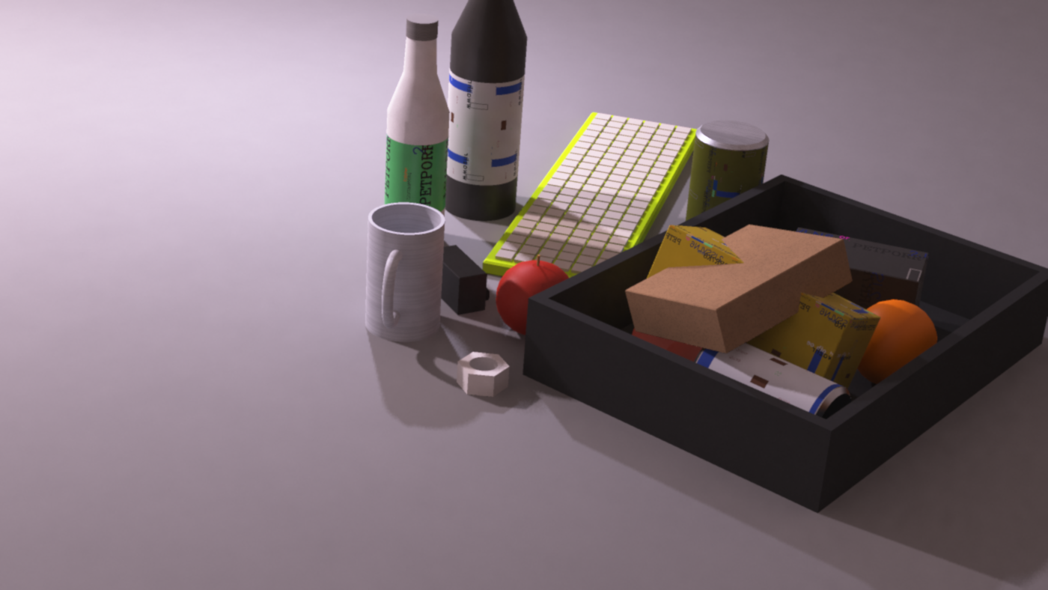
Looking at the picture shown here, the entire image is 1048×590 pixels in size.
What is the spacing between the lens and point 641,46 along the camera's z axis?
2.360 metres

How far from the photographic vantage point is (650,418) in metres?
1.474

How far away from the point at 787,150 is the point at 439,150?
0.520 meters

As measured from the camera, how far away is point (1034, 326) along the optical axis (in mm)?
1639

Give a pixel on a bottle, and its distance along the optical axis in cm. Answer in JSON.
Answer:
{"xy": [418, 123], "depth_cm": 169.3}

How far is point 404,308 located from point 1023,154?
885mm

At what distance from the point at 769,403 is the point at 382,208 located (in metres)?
0.411

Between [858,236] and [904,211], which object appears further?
[904,211]

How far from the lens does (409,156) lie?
5.609 feet

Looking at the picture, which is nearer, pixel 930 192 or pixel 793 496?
pixel 793 496

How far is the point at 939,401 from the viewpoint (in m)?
1.516

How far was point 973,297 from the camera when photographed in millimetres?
1691

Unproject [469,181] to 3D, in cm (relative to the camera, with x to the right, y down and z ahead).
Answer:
(-5.5, -11.5, 181.6)

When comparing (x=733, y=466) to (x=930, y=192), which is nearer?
(x=733, y=466)

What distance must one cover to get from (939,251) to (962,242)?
2.5 centimetres

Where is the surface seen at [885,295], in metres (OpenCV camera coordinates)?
(0.328, 0.000, 1.621)

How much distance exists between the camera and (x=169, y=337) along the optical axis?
1574 millimetres

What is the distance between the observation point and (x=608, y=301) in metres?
1.602

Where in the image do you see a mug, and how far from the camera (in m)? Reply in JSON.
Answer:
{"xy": [404, 271], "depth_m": 1.563}
